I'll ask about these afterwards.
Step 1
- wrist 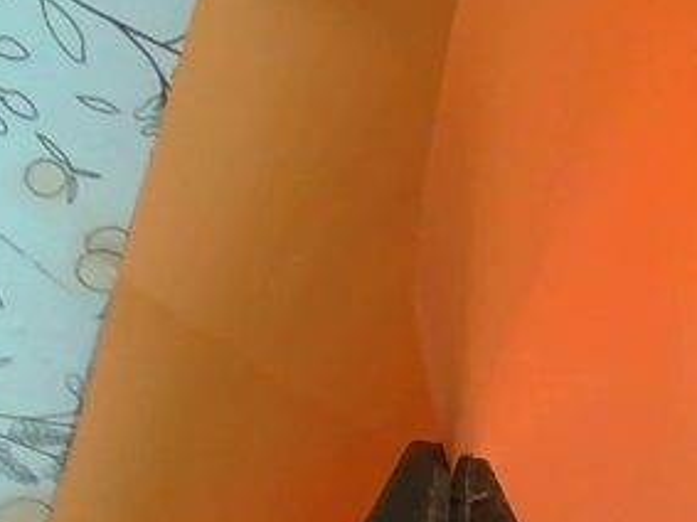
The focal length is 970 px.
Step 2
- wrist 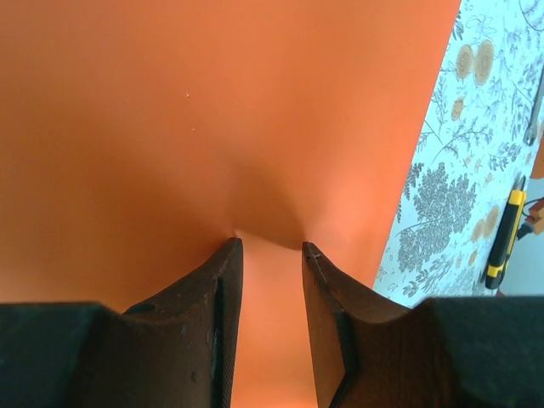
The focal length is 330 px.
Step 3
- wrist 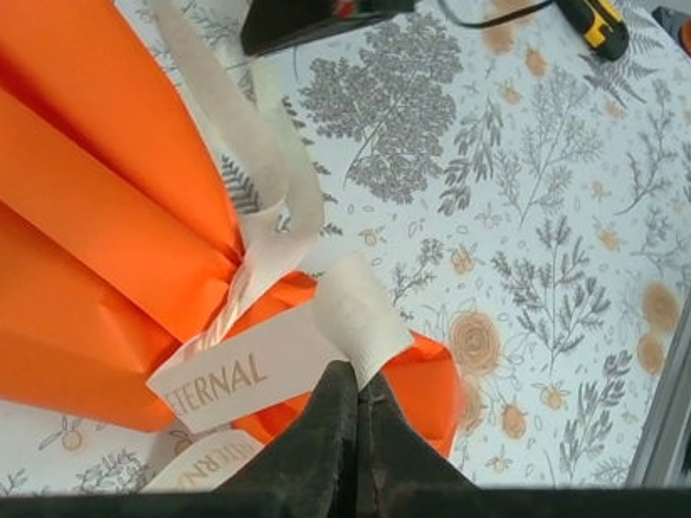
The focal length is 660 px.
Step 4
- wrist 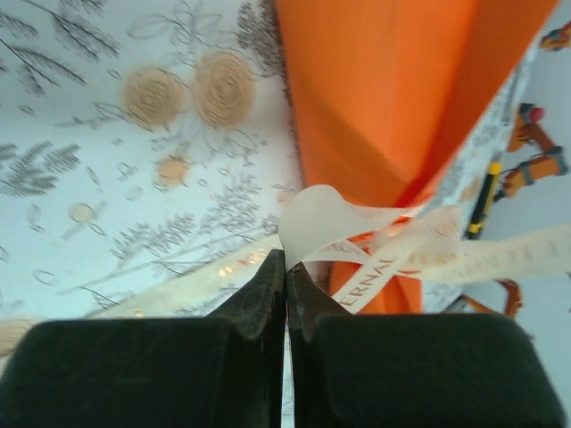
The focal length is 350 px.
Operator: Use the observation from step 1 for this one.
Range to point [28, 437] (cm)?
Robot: approximately 19.6 centimetres
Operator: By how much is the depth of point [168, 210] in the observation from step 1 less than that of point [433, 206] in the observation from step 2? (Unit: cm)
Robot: 13.4 centimetres
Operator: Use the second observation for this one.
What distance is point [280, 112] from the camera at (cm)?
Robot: approximately 14.8 centimetres
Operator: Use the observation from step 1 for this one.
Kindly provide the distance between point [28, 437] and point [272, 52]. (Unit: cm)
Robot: approximately 9.0 centimetres
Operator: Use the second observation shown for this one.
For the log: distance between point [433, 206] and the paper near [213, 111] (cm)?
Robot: approximately 25.9 centimetres
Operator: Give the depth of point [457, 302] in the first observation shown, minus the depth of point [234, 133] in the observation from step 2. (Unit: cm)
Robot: 6.6 centimetres
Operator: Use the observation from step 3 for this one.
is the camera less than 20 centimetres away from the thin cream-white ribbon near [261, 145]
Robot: no
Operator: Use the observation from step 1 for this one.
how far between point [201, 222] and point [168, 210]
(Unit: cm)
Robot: approximately 0.6 centimetres
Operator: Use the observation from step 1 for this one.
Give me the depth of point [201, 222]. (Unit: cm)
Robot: approximately 18.3 centimetres
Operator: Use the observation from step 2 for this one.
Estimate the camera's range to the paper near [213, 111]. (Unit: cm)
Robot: approximately 13.2 centimetres
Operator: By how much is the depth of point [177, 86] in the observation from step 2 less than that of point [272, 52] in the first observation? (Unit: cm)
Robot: 5.0 centimetres
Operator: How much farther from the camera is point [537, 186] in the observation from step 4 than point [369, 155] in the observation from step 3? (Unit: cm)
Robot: 24.5 centimetres
